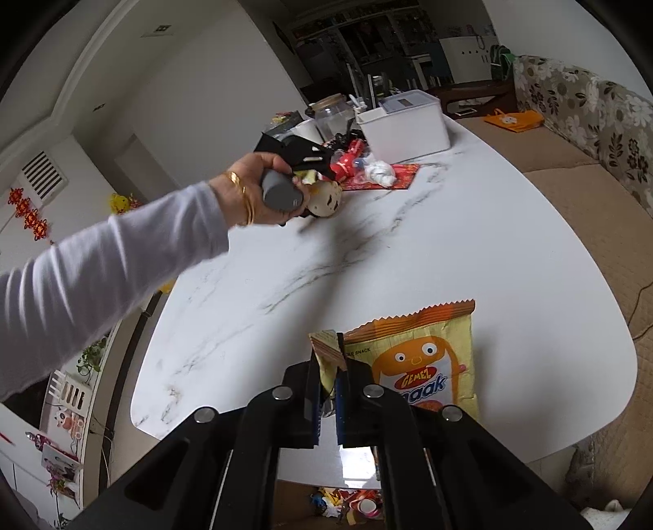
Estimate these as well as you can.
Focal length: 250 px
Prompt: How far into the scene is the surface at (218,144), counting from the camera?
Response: ~2963 millimetres

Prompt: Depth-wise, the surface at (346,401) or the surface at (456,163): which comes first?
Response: the surface at (346,401)

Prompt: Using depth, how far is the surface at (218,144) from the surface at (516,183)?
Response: ~3760 millimetres

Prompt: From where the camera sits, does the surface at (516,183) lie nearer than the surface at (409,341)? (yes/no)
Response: no

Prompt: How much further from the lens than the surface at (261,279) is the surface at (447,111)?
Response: ~921 millimetres

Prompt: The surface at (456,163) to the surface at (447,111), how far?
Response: ~1514 millimetres

